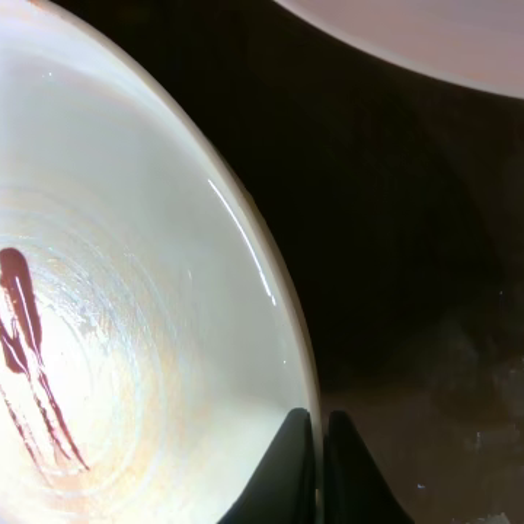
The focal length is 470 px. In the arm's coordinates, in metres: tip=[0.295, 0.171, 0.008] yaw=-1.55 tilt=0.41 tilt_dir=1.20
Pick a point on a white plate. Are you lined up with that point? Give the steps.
White plate: at (32, 152)
Going straight down, the gripper lands at: (343, 392)
Error right in the image ≈ -0.080 m
Error up in the image ≈ 0.053 m
Image right, in the arm's axes = (cos(yaw), sin(yaw)) = (cos(-1.55), sin(-1.55)) = (0.021, -1.000)
Image up, in the arm's axes = (-sin(yaw), cos(yaw)) = (1.000, 0.021)
Move = error right × image right + error up × image up = -0.080 × (0.021, -1.000) + 0.053 × (1.000, 0.021) = (0.051, 0.081) m
Goal = tip + move = (0.295, 0.171) + (0.051, 0.081) = (0.346, 0.252) m
Length of the move = √(0.051² + 0.081²) = 0.096 m
Lined up (within 0.02 m)? 0.096 ≥ 0.02, so no
